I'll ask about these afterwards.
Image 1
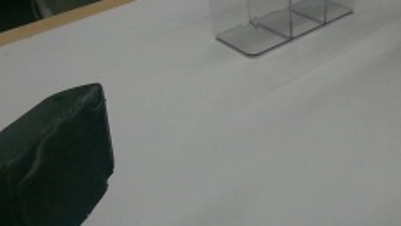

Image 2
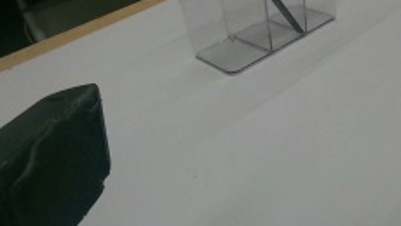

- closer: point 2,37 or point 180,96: Point 180,96.
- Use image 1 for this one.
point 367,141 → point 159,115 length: 13.6cm.
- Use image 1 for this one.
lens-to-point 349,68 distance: 27.3cm.
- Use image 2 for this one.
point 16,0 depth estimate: 159.1cm.
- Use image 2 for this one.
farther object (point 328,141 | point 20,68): Point 20,68.
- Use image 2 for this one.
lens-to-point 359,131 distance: 21.5cm.
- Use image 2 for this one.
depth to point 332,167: 19.7cm.
